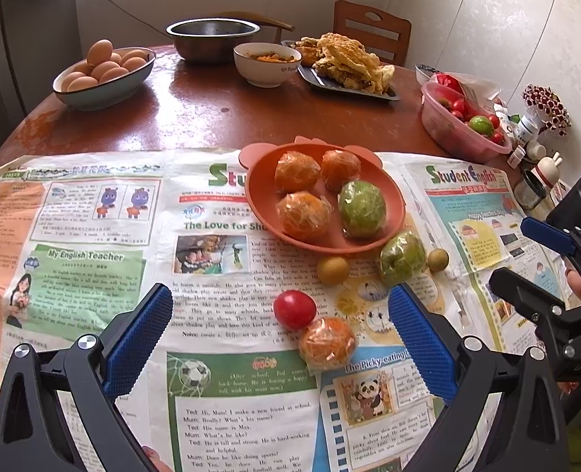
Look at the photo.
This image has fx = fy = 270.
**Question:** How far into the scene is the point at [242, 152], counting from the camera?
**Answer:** 25.4 cm

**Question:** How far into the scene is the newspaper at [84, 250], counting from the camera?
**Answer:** 18.6 cm

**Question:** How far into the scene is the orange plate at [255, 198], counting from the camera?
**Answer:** 22.8 cm

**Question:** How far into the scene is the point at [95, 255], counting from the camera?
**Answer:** 18.6 cm

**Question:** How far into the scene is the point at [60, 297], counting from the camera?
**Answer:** 15.6 cm

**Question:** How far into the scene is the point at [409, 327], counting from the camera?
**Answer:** 9.6 cm

